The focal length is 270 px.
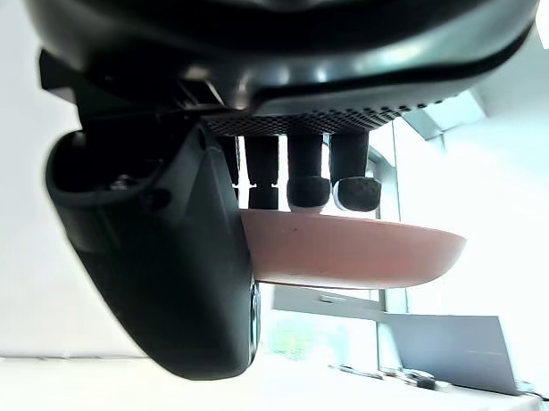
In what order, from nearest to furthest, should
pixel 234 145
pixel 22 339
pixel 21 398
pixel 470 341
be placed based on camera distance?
pixel 234 145 < pixel 21 398 < pixel 22 339 < pixel 470 341

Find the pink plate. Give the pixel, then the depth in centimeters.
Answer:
[365,250], 9.0 centimeters

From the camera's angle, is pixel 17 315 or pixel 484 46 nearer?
pixel 484 46

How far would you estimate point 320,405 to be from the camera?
0.412 metres

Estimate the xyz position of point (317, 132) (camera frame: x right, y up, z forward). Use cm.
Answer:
(1.7, 2.9, 10.7)

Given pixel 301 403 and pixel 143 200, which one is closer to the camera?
pixel 143 200

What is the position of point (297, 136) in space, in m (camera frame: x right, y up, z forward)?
(0.010, 0.028, 0.110)

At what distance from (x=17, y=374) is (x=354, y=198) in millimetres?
595

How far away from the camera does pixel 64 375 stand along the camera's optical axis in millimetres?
444

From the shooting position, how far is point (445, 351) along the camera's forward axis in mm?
794

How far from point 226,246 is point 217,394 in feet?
1.575

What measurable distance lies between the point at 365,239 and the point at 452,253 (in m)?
0.036

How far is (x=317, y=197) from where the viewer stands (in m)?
0.117

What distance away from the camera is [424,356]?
0.839m

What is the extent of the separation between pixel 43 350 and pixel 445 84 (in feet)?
2.383

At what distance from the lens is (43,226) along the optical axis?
0.566 m

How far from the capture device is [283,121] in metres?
0.087

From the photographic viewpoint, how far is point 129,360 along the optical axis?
2.006ft
